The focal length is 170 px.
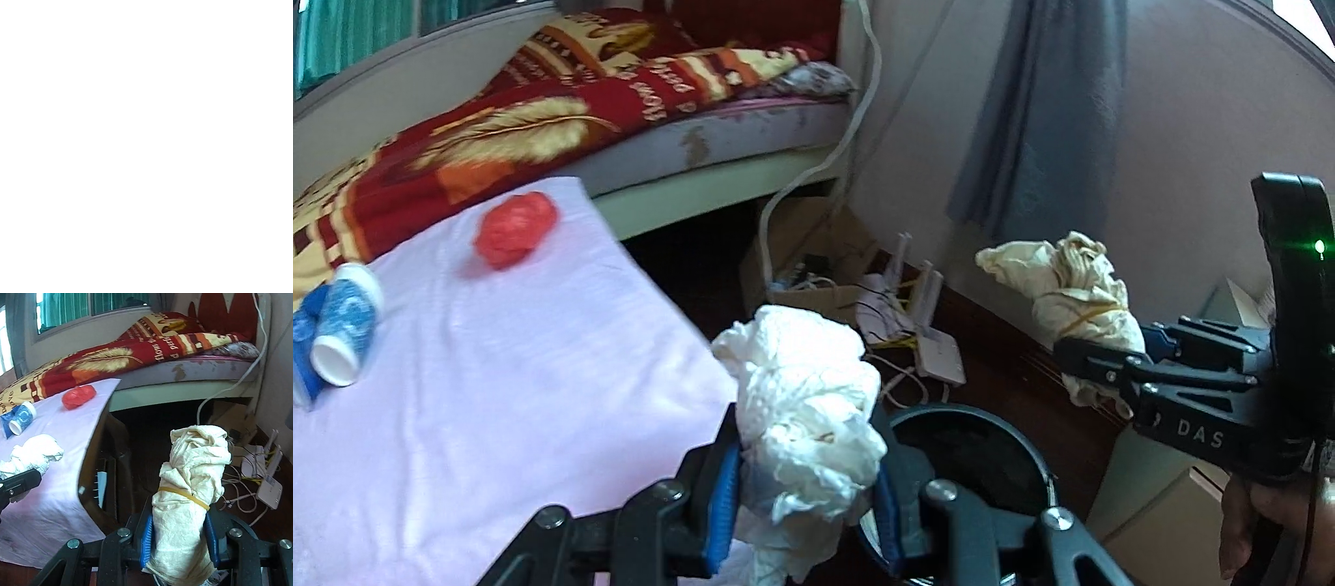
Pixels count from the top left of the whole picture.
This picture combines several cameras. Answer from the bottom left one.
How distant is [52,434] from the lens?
34.5 cm

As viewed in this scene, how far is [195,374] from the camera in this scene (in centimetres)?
69.4

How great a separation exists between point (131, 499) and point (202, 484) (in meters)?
0.54

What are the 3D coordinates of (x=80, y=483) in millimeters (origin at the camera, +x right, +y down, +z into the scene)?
(-92, 56, 214)

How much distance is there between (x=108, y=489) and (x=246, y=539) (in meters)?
0.63

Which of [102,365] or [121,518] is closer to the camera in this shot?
[121,518]

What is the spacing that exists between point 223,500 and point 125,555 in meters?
0.65

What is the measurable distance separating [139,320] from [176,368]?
1.29m

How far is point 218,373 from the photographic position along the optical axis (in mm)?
691

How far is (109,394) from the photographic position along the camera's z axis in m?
0.47

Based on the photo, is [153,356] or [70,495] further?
[153,356]

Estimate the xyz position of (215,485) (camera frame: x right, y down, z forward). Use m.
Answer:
(0.037, 0.025, 0.084)

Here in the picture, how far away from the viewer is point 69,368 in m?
0.65

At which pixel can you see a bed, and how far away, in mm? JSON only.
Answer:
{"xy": [190, 373], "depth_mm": 691}

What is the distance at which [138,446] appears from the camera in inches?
37.95

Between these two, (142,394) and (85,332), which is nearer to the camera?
(142,394)

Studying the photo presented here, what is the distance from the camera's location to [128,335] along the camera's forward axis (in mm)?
1485

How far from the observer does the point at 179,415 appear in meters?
1.17
